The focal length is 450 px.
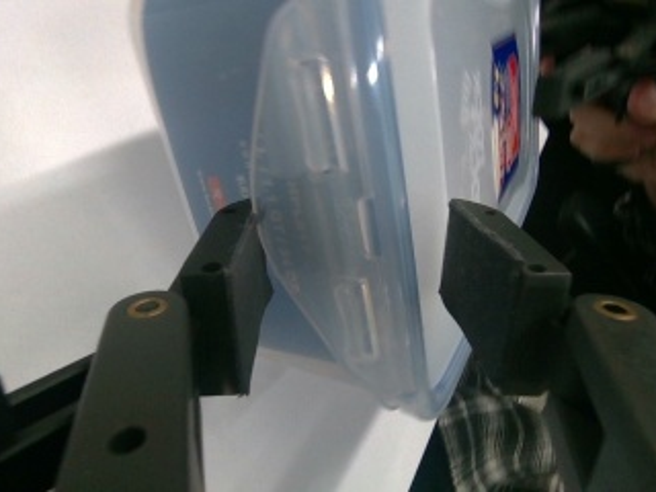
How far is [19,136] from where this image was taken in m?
0.126

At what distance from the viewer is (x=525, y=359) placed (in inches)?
3.19

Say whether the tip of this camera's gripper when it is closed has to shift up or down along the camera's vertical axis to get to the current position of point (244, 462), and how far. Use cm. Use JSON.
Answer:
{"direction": "down", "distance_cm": 6.0}

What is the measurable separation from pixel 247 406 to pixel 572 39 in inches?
10.57

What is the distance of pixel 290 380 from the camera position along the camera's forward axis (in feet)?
0.523

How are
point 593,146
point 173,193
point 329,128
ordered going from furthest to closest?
point 593,146
point 173,193
point 329,128

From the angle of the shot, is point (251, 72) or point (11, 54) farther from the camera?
point (11, 54)

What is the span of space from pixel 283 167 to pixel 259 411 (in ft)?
0.279

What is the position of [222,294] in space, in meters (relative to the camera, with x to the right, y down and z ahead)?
(-0.019, 0.008, 0.078)

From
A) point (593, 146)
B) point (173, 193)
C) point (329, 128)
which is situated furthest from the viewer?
point (593, 146)

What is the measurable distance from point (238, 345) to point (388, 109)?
0.056 m

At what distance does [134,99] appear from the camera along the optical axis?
6.26 inches

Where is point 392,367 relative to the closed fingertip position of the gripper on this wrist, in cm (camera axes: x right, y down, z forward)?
(0.7, 2.6, 0.5)

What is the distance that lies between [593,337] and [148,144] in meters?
0.145

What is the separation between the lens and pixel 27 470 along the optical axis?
0.060 metres

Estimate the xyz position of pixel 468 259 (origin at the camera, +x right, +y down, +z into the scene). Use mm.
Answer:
(29, 3, 94)

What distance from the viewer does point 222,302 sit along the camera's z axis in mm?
78

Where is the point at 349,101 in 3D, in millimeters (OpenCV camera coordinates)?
(4, -30, 92)

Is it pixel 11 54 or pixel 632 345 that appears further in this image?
pixel 11 54

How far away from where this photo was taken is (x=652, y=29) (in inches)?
9.08

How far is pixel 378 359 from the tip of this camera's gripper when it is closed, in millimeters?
24

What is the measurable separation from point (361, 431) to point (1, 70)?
173 mm

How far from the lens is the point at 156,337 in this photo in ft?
0.219

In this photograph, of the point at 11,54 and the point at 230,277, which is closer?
the point at 230,277

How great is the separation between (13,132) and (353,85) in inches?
4.02

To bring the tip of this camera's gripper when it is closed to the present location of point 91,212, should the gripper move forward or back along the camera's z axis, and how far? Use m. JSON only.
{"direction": "forward", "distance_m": 0.020}

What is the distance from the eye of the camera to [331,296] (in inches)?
4.48
